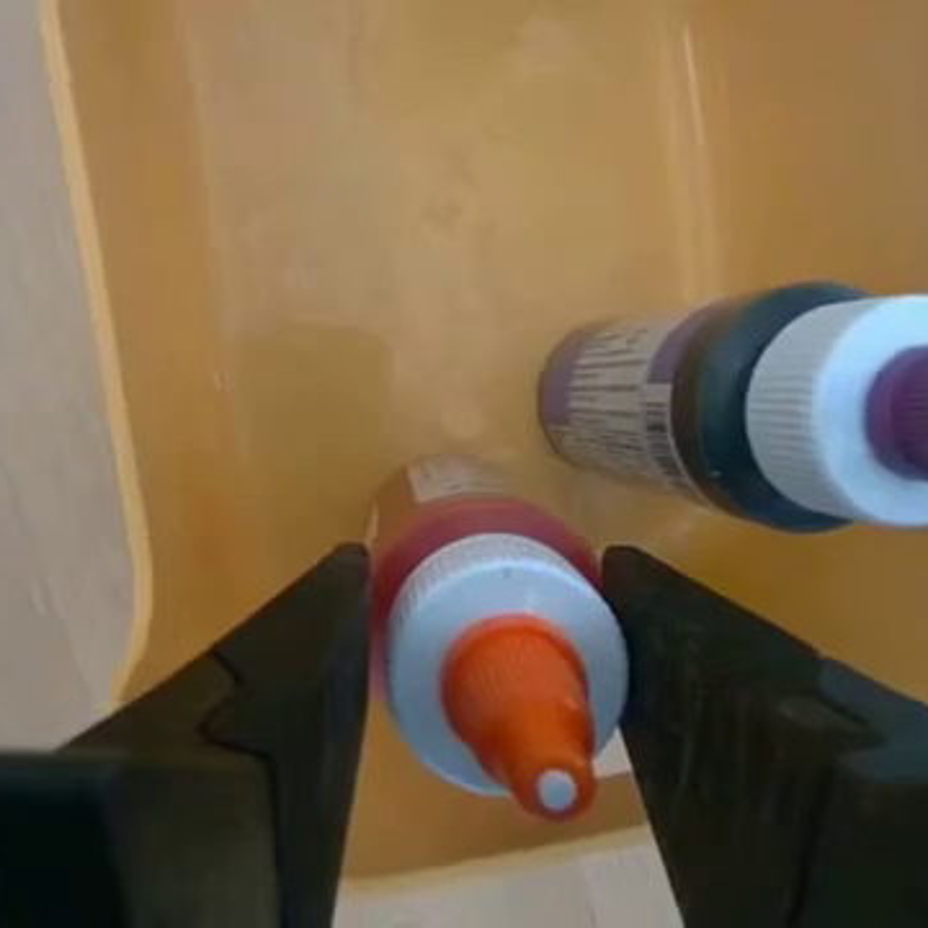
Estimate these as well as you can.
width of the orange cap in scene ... 1.4 centimeters
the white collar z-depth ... 8.9 centimeters
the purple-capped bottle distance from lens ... 9.9 centimeters
